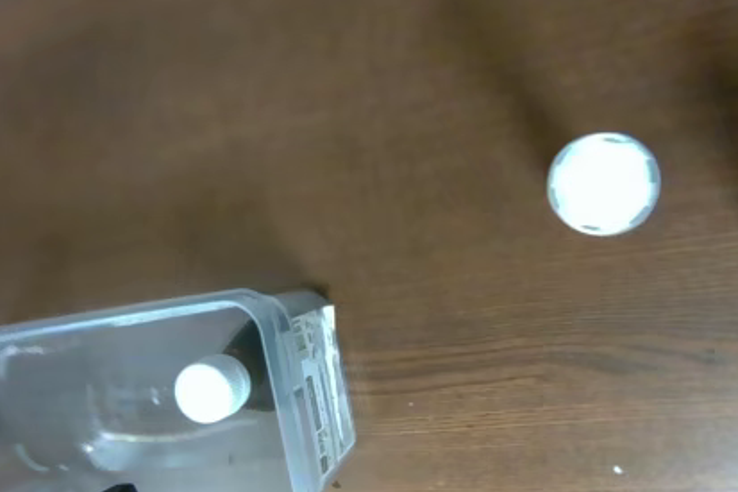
After a left-right mirror of this image, would the part of the container located at (18, 415) sit in the right or left half?
Right
Is a small leftward camera yaw a good way to centre the container located at (18, 415)?
Yes
